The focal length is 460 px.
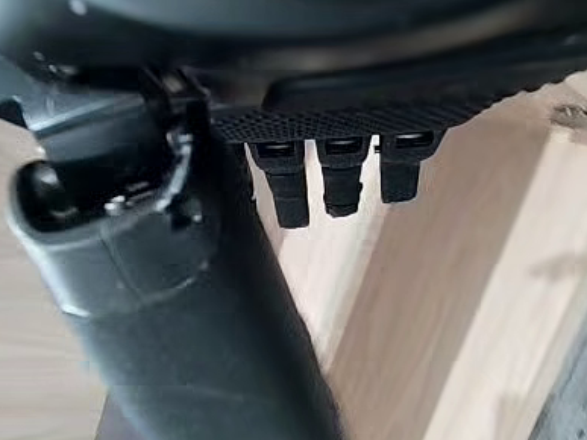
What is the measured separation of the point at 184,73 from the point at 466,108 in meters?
0.05

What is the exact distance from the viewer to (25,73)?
0.213ft

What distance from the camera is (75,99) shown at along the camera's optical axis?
6.7 cm

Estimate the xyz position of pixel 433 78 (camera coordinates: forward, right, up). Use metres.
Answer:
(0.070, 0.020, 0.021)

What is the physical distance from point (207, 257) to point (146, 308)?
0.01 meters

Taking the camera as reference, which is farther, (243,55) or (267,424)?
(267,424)

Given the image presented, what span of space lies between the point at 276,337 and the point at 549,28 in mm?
63

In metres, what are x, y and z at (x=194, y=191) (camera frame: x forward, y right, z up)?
(0.072, -0.015, 0.004)

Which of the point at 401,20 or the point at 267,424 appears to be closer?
the point at 401,20

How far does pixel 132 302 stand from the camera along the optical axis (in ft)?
0.24

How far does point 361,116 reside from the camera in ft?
0.27

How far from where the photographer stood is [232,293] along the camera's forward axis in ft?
0.25

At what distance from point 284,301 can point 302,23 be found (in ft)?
0.16

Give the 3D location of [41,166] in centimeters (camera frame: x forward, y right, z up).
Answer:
(7.3, -4.0, 0.8)

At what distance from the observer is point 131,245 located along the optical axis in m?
0.07

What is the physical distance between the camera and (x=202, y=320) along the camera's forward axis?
7.6 cm

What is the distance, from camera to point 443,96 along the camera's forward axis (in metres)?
0.08

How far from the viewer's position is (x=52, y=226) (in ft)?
0.23

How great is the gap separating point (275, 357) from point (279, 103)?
0.146 ft

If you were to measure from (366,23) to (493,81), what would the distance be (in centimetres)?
2.6
